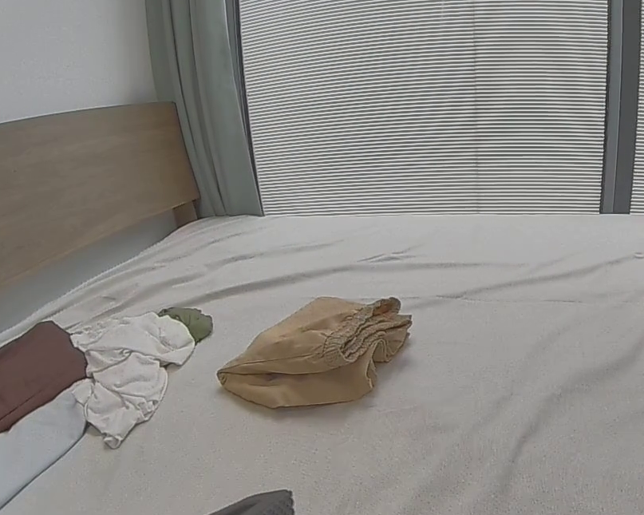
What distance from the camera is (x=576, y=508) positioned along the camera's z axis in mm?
284

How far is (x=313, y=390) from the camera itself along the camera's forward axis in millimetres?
541

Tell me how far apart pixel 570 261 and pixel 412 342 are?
459 millimetres

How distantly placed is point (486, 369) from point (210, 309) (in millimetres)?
589

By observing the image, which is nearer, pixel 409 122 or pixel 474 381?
pixel 474 381

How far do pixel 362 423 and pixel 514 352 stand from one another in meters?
0.24

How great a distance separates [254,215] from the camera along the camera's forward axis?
1702 mm

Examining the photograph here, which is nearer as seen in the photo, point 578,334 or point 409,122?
point 578,334

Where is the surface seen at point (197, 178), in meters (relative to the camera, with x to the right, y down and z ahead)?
(-0.502, -0.309, 1.716)

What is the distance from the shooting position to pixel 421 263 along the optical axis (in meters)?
0.94

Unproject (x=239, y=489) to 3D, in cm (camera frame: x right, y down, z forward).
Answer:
(-10.5, 24.7, 43.6)

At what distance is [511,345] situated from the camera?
0.56 m

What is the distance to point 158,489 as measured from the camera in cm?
46.0

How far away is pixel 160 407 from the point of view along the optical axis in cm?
61.3

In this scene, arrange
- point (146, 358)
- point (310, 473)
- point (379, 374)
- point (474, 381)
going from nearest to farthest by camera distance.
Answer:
1. point (310, 473)
2. point (474, 381)
3. point (379, 374)
4. point (146, 358)

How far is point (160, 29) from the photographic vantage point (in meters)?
1.55

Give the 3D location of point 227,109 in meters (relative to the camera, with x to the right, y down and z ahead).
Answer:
(-0.366, -0.531, 1.557)

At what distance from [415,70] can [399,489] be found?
4.472 feet

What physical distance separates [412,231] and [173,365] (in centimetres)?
74.3

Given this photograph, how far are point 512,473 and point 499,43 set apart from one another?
4.486 feet

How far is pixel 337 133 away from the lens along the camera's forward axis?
5.108 feet

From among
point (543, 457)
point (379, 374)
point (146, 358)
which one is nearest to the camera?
point (543, 457)

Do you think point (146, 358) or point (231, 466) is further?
point (146, 358)
